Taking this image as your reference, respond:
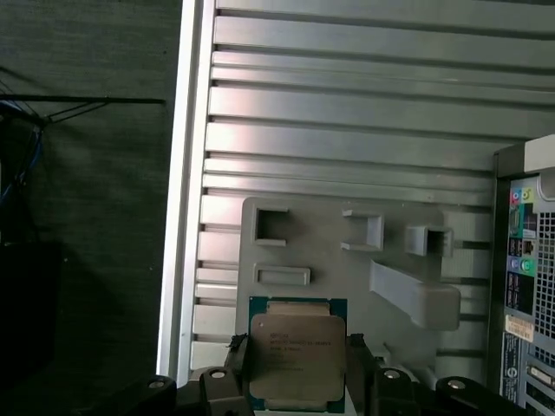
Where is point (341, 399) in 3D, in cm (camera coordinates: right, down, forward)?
(2.9, 8.4, 15.3)

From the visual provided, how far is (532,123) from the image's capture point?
0.379 meters

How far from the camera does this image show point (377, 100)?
0.379 m

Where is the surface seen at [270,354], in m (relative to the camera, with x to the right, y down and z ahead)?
(-0.003, 0.064, 0.154)

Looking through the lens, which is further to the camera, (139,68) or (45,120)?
(139,68)

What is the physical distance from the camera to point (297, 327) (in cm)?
15.4

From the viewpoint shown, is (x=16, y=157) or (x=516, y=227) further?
(x=16, y=157)

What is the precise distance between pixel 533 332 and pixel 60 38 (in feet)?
5.120

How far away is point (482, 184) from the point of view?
1.240 ft

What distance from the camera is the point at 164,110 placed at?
1222mm

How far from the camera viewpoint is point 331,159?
0.377 m

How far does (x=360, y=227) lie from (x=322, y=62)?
7.32 inches

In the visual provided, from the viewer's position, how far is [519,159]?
12.97 inches

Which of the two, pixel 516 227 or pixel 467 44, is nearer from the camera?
pixel 516 227

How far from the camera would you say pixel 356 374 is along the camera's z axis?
12.7 cm

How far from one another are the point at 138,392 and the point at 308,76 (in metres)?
0.354

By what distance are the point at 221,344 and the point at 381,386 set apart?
0.298 metres
